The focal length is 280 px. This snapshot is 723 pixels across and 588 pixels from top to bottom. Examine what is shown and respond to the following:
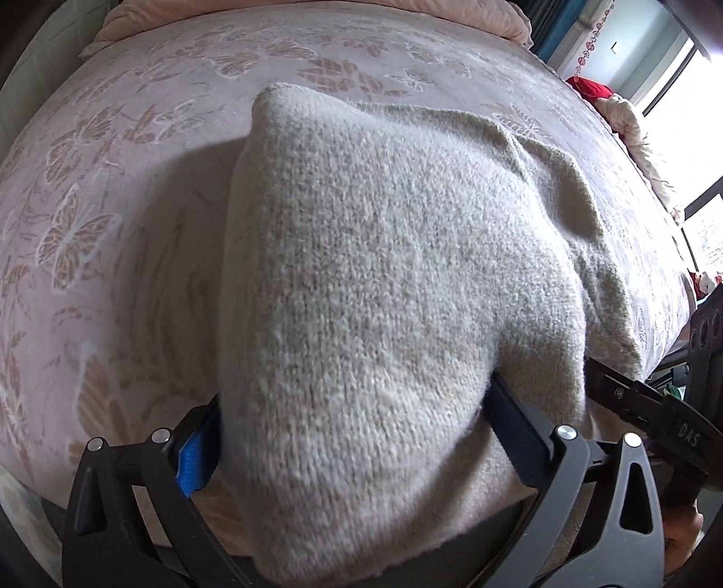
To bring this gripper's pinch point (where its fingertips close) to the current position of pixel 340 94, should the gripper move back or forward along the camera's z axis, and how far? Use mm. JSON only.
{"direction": "forward", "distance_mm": 98}

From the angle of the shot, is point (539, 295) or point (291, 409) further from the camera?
point (539, 295)

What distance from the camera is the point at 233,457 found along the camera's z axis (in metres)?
0.07

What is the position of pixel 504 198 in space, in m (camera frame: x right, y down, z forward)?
(0.070, -0.046, 0.117)

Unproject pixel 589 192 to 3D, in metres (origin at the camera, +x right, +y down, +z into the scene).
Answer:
(0.168, -0.074, 0.143)

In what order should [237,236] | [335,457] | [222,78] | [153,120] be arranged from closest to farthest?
[335,457], [237,236], [153,120], [222,78]

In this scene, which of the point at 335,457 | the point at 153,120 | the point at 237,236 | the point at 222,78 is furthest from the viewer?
the point at 222,78

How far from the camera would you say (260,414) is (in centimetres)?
6.8

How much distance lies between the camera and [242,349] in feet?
0.25

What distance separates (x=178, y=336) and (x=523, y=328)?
165 mm

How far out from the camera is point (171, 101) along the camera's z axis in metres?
0.19

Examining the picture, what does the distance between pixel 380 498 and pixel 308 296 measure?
0.06m

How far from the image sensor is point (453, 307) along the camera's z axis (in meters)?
0.09

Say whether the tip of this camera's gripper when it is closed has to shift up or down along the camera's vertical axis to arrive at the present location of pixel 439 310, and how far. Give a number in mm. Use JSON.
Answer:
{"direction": "up", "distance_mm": 29}

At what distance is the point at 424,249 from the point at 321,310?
4.2 cm

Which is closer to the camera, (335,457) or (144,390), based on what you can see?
(335,457)

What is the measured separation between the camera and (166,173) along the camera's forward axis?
159 millimetres

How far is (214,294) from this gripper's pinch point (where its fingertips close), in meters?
0.09

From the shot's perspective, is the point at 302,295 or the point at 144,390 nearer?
the point at 302,295

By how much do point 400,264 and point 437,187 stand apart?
1.67 inches

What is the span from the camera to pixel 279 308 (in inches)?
3.04

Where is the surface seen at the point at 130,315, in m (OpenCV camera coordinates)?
(-0.134, 0.013, 0.120)

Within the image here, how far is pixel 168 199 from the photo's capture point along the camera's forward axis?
15.1cm

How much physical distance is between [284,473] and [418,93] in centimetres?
35.4

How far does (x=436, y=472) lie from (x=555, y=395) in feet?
0.20

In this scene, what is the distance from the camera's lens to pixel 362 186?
0.310 ft

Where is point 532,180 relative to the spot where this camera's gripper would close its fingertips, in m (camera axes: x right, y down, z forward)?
(0.116, -0.110, 0.019)
